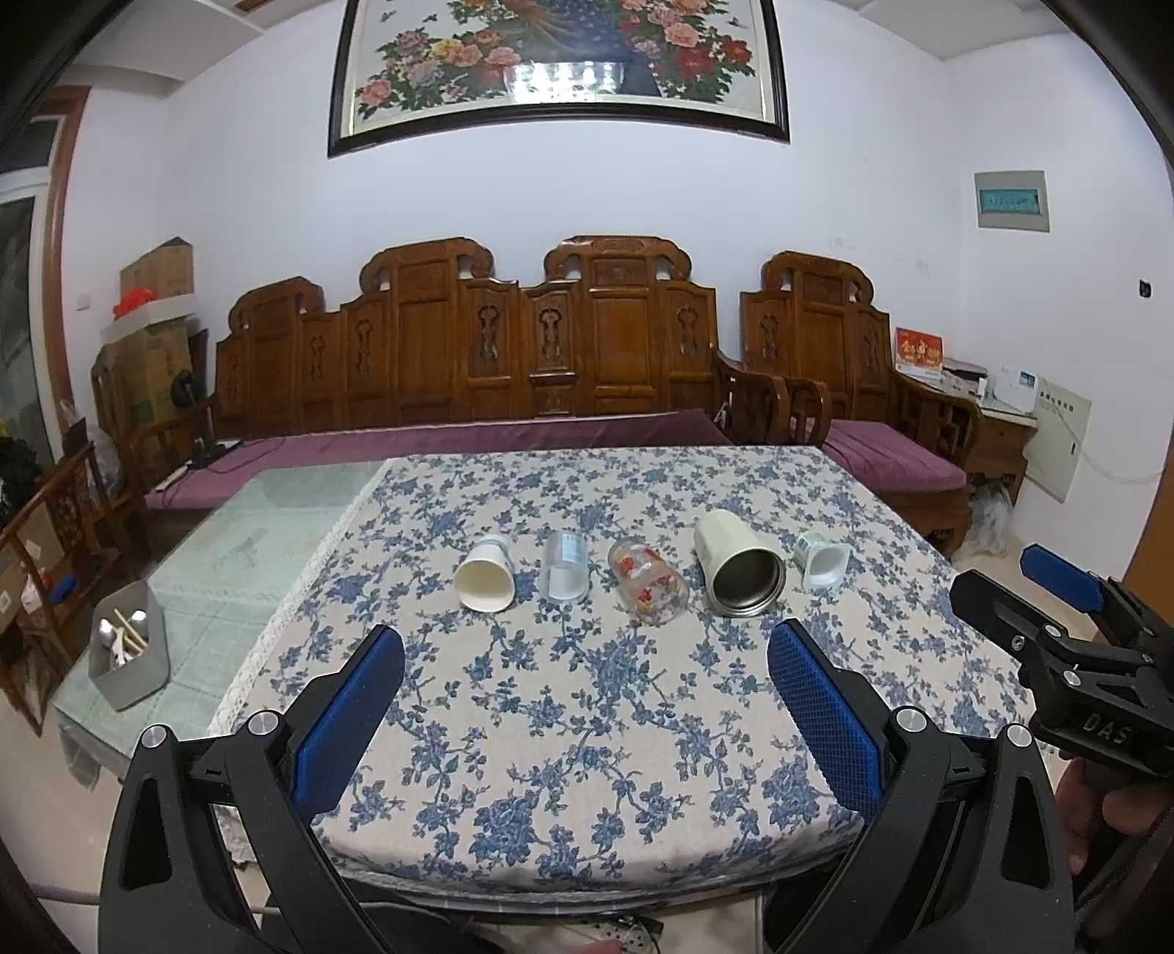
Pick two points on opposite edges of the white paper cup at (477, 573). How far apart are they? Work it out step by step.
Actual size ≈ 6.8 cm
Endpoints: (455, 574), (514, 572)
Size in pixels = sqrt((514 - 455)^2 + (574 - 572)^2) = 59 px
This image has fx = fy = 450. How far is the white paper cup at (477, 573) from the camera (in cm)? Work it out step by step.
Depth = focal length * actual size / size in pixels = 450 * 6.8 / 59 = 51.9 cm
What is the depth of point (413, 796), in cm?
29.1
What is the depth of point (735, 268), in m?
1.479
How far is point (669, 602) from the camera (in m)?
0.512
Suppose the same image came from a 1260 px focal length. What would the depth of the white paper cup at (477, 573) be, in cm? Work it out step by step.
Depth = focal length * actual size / size in pixels = 1260 * 6.8 / 59 = 145.2 cm
